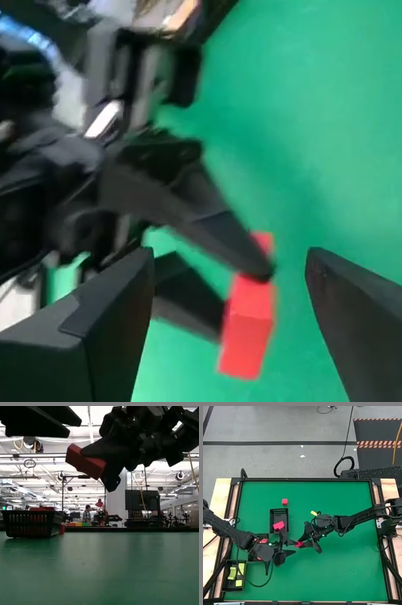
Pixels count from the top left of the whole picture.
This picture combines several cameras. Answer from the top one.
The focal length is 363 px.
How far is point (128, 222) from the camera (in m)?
0.191
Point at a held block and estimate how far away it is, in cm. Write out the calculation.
Pixel: (249, 324)
Opposite edges: (239, 377), (254, 281)
Size in pixels = sqrt((254 - 239)**2 + (377 - 281)**2) = 97 px
Real size ~ 3.8 cm
Depth = focal length * real size / size in pixels = 363 * 3.8 / 97 = 14.2 cm
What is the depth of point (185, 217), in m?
0.157
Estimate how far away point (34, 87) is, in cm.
23.9
